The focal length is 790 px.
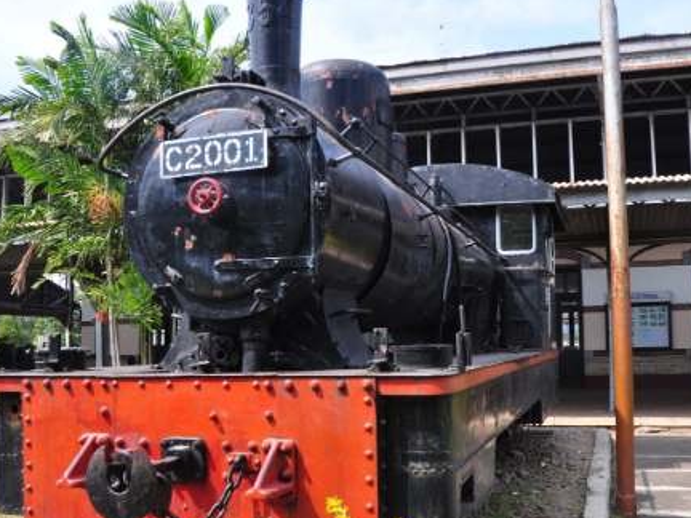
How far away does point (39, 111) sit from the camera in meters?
10.3

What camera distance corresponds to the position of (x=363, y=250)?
441 centimetres

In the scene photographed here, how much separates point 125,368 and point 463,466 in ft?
7.35

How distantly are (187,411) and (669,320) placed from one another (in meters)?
15.8

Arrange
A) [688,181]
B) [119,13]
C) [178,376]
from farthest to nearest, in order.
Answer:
[688,181] → [119,13] → [178,376]

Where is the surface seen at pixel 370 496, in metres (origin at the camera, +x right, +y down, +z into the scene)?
(0.11, 1.05, 3.44)

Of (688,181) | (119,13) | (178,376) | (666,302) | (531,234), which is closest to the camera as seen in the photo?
(178,376)

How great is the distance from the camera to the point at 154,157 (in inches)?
171

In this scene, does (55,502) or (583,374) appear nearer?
(55,502)

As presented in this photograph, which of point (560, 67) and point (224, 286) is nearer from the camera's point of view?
point (224, 286)

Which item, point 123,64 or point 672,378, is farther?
point 672,378

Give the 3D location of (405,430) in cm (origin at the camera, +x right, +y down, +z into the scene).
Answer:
(27, 77, 349)

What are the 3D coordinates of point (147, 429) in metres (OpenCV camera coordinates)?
(-0.97, 0.84, 3.87)

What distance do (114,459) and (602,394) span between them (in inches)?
607

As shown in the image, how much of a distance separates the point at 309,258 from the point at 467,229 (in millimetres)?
4081

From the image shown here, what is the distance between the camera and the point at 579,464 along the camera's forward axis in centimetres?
859

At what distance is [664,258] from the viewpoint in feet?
57.5

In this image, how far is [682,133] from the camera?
1830 centimetres

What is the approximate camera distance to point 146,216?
431 centimetres

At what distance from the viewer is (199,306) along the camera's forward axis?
4.23m

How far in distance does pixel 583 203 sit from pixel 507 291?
4.76 metres

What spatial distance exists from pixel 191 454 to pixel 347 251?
132 centimetres

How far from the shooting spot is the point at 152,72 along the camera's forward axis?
32.5ft
